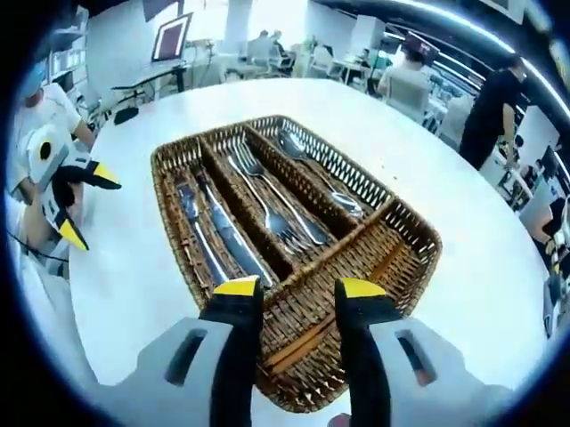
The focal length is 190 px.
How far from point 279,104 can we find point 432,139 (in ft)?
2.074

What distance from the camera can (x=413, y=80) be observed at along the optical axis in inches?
48.00

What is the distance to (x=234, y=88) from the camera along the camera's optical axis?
1.985 feet

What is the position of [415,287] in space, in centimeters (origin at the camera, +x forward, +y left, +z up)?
(14.4, -11.7, -8.7)

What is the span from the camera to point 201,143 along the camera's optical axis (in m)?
0.248

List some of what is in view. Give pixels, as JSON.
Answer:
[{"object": "basket", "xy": [295, 259]}]

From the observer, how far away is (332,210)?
203 mm

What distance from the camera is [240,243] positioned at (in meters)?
0.191

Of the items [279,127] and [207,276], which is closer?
[207,276]

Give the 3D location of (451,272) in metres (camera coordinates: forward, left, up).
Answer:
(0.203, -0.241, -0.114)

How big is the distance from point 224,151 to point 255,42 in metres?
2.757

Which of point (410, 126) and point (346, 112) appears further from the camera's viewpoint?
point (410, 126)

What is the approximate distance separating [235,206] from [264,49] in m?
2.795

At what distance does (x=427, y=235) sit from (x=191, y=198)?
0.305 meters

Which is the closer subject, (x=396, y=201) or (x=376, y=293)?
(x=376, y=293)

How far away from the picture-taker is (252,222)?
17.9cm

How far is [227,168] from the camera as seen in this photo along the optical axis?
0.267m

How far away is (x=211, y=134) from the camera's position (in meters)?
0.266
